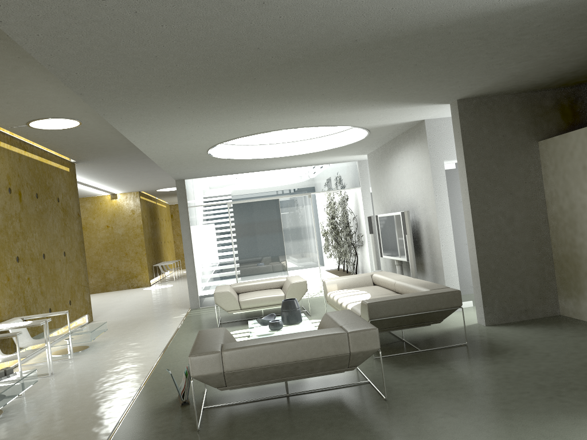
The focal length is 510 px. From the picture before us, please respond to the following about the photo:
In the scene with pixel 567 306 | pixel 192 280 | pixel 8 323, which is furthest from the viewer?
pixel 192 280

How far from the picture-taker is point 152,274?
59.5 ft

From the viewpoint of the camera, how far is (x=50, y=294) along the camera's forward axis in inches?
330

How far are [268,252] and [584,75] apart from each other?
673cm

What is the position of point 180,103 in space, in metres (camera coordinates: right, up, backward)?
(-1.04, 1.08, -4.71)

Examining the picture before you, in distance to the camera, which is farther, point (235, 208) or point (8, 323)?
point (235, 208)

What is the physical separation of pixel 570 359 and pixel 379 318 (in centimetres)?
173

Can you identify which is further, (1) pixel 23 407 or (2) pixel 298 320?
(2) pixel 298 320

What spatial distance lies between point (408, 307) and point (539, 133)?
9.18ft

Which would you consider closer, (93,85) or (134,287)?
(93,85)

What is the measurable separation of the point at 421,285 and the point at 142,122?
359 cm

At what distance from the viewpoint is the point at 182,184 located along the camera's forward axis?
1060 centimetres

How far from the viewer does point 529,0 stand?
10.8 ft

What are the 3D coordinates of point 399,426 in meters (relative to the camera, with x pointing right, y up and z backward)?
(0.72, -1.41, -3.46)

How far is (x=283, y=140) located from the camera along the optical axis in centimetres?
896

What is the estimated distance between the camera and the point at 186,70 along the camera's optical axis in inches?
150

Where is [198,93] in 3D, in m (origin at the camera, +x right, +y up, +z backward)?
(-0.83, 1.11, -4.47)

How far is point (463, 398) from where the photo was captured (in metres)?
3.82

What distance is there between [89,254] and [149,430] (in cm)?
1450

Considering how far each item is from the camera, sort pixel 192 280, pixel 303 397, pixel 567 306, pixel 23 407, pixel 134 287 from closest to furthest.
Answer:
pixel 303 397 → pixel 23 407 → pixel 567 306 → pixel 192 280 → pixel 134 287

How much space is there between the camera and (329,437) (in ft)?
11.2

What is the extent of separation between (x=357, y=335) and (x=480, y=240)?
2.77 metres

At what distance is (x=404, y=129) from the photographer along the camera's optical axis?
7.73 metres
